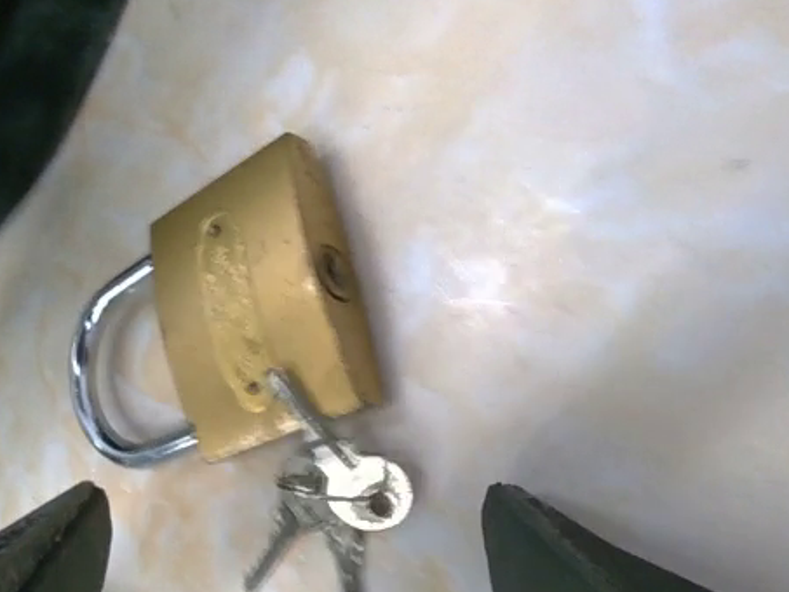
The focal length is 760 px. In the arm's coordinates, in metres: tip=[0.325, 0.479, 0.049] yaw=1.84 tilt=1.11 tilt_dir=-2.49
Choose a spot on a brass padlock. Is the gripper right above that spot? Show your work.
Brass padlock: pixel (258, 296)
Going straight down, the gripper lands at: (374, 495)
Offset right in the picture ≈ -0.020 m
Offset up in the picture ≈ 0.045 m
Picture right, in the arm's axes = (cos(yaw), sin(yaw)) = (cos(1.84), sin(1.84)) = (-0.266, 0.964)
Picture up, in the arm's axes = (-sin(yaw), cos(yaw)) = (-0.964, -0.266)
Move = offset right · picture right + offset up · picture up = -0.020 · (-0.266, 0.964) + 0.045 · (-0.964, -0.266) = (-0.038, -0.031) m
Goal = tip + move = (0.325, 0.479) + (-0.038, -0.031) = (0.287, 0.448) m
Distance to move = √((-0.038)² + (-0.031)²) = 0.049 m
Lined up (within 0.02 m)? 0.049 ≥ 0.02, so no
